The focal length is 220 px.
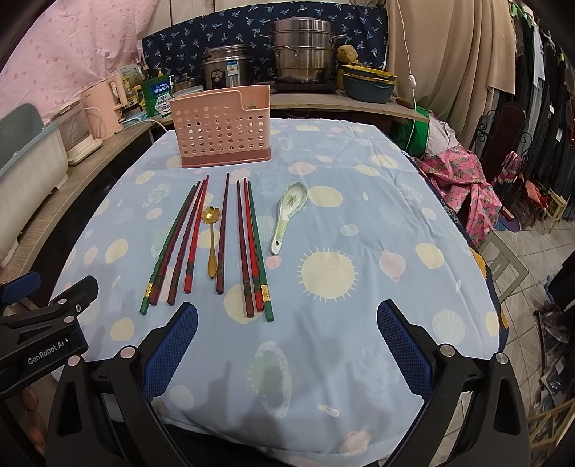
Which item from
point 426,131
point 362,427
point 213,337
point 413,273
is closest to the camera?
point 362,427

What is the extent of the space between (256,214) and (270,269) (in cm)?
9.3

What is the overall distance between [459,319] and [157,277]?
361 millimetres

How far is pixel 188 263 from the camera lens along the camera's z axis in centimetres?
24.7

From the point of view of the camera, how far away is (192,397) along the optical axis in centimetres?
14.8

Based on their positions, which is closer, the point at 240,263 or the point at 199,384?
the point at 199,384

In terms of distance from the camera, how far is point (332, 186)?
1.163 ft

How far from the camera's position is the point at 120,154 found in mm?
599

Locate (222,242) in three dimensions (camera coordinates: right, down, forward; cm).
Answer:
(-8.1, 1.1, 27.1)

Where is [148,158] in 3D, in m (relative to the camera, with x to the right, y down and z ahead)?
(-0.341, -0.187, 0.457)

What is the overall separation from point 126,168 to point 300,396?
89.5cm

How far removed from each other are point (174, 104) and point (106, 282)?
31.6cm

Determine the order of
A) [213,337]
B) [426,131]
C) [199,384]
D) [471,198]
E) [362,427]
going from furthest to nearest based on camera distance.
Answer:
[426,131] → [471,198] → [213,337] → [199,384] → [362,427]

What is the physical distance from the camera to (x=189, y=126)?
0.354 meters

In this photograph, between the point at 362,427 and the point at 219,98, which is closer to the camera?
the point at 362,427

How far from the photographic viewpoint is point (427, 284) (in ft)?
0.743

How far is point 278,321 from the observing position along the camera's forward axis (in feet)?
0.675

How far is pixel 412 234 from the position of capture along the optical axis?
283 mm

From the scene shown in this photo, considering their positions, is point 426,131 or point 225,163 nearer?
point 225,163

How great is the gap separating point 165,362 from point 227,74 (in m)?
1.101

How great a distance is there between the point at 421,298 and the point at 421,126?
931mm

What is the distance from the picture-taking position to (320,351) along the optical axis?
18.3cm

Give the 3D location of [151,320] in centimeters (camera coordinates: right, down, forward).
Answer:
(-14.8, 9.3, 19.9)
